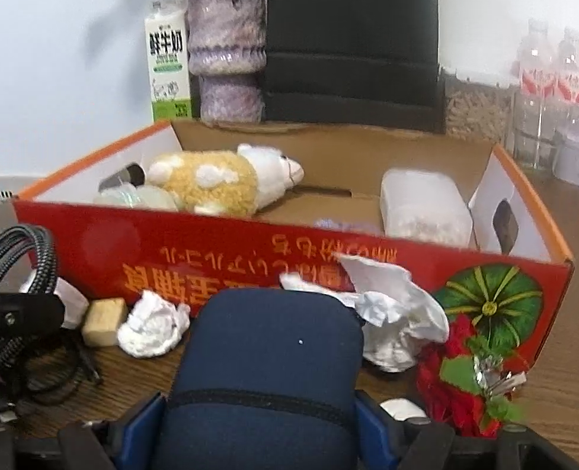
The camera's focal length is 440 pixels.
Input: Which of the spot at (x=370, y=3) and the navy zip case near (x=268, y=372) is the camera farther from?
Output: It would be the spot at (x=370, y=3).
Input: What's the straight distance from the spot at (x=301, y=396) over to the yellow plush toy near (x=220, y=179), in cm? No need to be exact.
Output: They're about 24 cm apart.
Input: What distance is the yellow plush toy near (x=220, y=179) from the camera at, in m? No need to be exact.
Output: The yellow plush toy near (x=220, y=179) sits about 0.33 m away.
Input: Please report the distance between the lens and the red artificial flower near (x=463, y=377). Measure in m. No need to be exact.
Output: Its depth is about 0.16 m.
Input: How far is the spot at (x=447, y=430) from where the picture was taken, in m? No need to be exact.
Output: 0.09 m from the camera.
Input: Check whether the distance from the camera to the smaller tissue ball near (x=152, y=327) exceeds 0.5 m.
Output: No
